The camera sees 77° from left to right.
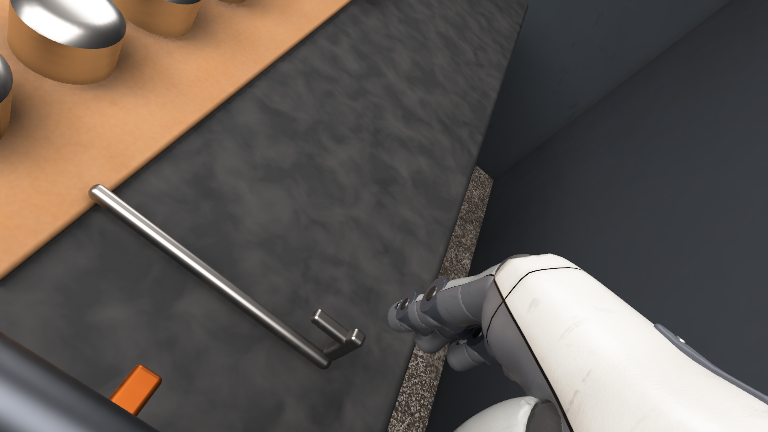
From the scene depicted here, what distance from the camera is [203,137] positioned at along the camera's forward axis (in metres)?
0.520

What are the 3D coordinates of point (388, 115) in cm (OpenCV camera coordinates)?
(0.7, -15.4, 74.3)

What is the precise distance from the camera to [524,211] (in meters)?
1.745

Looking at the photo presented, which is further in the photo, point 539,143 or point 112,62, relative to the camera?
point 539,143

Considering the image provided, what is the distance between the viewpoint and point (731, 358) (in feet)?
2.524

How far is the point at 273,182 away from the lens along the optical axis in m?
0.544

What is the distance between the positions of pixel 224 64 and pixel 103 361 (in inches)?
14.27

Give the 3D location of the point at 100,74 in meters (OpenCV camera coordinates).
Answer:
(-0.269, -0.134, 0.461)

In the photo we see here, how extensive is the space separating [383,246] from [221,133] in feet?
0.747

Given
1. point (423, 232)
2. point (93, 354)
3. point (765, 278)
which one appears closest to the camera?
point (93, 354)

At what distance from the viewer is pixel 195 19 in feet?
1.935

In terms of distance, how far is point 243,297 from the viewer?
43.3 cm

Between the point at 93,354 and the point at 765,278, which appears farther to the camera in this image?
the point at 765,278

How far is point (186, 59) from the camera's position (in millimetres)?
549

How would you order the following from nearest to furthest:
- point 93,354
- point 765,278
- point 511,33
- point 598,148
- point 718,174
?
point 93,354 < point 765,278 < point 718,174 < point 511,33 < point 598,148

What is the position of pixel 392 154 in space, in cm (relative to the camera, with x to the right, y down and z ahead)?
(1.2, -8.9, 69.9)

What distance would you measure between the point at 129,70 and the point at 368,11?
1.621 ft

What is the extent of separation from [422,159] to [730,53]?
3.743 ft

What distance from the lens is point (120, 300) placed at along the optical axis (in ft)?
1.281

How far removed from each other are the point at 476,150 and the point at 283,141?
38.5 centimetres

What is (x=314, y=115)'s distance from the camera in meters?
0.643

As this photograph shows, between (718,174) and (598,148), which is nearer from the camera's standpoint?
(718,174)

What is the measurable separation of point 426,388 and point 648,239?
72.3 cm
